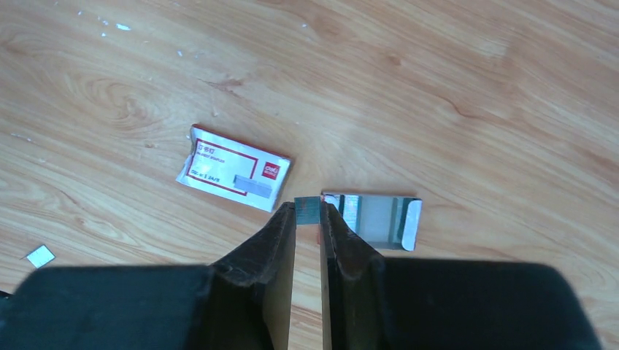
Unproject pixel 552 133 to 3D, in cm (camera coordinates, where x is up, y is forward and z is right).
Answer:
(2.8, 22.1, 17.6)

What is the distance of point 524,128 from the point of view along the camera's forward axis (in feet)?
0.72

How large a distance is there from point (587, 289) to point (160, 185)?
33.7 cm

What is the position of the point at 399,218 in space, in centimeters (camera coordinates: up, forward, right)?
(-3.2, 22.5, 6.7)

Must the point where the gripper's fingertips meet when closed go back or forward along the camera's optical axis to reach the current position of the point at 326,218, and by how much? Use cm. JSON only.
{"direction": "back", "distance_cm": 3.2}

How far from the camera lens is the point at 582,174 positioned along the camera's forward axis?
0.23 meters

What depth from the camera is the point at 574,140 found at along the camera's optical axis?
22.2 cm

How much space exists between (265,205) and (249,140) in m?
0.05

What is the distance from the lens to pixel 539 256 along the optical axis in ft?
0.79

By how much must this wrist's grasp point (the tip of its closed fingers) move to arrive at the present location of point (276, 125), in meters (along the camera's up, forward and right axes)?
(0.050, 0.064, -0.015)

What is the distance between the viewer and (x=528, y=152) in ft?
0.73

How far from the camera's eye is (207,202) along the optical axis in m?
0.22

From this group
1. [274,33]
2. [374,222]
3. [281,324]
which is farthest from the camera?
[374,222]

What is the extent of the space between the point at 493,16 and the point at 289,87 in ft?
0.47

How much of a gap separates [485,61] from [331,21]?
10.7 cm

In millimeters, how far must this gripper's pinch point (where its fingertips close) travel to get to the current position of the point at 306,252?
93

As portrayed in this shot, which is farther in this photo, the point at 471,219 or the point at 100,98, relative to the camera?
the point at 471,219

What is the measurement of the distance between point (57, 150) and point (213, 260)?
131 mm

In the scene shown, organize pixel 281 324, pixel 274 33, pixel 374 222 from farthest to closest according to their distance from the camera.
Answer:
pixel 374 222, pixel 274 33, pixel 281 324

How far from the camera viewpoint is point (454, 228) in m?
0.23

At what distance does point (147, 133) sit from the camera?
0.21 meters

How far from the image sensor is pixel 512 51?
0.685 ft

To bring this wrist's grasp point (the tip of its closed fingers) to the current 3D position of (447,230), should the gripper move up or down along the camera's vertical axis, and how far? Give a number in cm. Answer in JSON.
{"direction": "down", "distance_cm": 2.4}

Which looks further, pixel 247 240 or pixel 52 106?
pixel 52 106

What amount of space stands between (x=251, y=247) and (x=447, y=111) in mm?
180

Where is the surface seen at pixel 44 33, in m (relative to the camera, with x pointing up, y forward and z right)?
(0.089, 0.197, -0.167)
